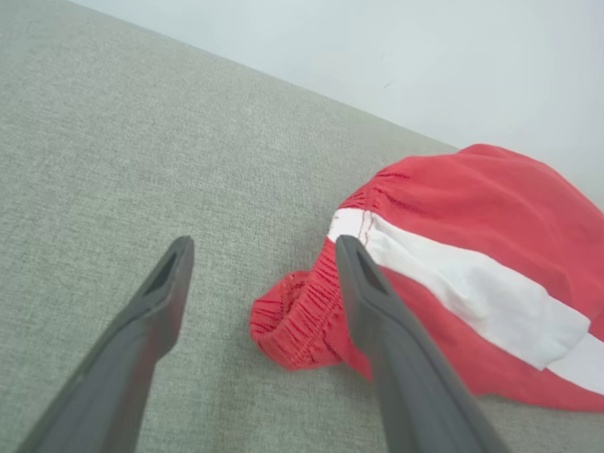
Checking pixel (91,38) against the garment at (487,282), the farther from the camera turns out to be pixel (91,38).
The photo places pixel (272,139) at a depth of 28cm.
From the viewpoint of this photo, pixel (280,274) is 19cm away.
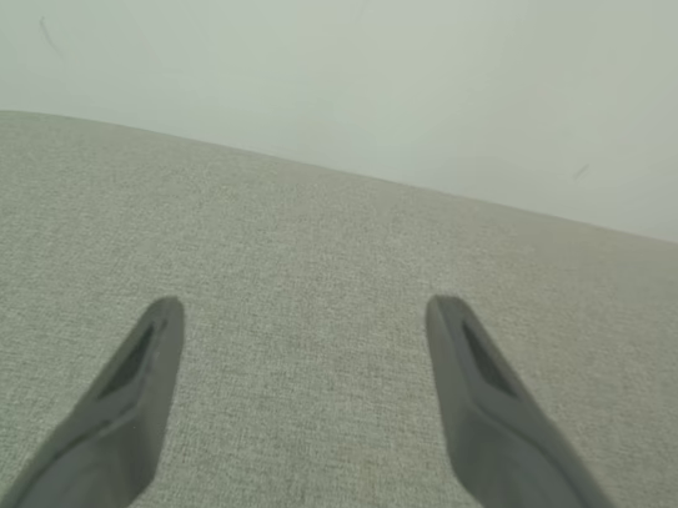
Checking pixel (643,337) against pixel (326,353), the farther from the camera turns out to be pixel (643,337).
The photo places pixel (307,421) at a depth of 24cm.
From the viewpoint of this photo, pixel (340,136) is 67cm away.
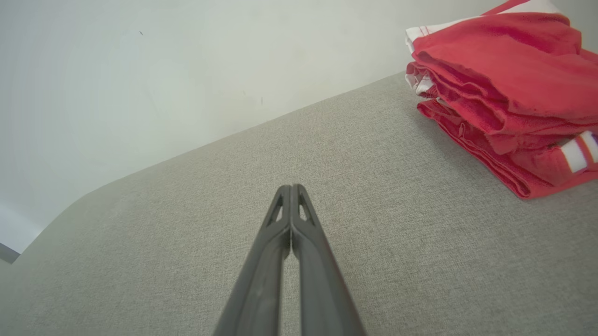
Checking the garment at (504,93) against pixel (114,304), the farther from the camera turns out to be pixel (114,304).
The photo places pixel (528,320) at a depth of 12cm.
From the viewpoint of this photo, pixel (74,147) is 67cm away.
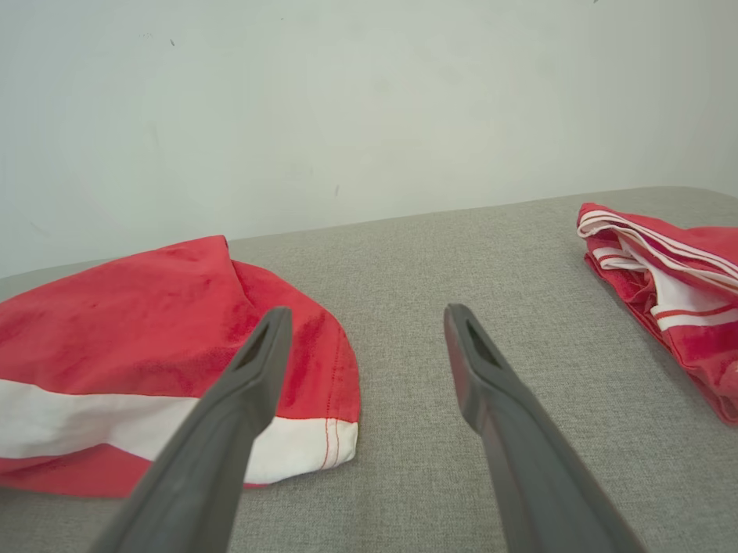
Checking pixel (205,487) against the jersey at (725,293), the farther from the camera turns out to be the jersey at (725,293).
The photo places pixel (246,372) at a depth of 9cm.
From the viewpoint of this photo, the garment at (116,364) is 21cm away.
